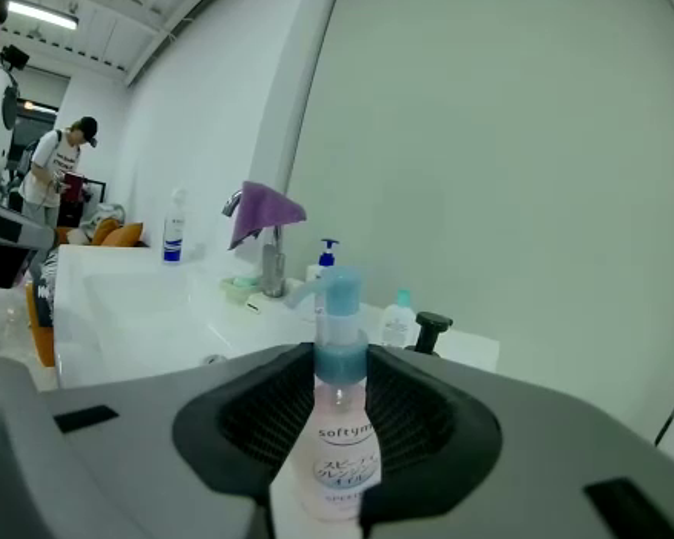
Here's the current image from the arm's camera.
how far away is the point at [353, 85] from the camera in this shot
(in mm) The point at [353, 85] appears at a camera distance of 683 millimetres.
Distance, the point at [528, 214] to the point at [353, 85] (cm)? distance from the point at [528, 214] to the point at [353, 85] is roughly 72.4 centimetres
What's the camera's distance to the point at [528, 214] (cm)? The z-distance from the camera to the point at [528, 214] is 47.6 centimetres.
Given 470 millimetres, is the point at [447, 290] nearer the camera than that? no
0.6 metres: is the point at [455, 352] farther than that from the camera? no
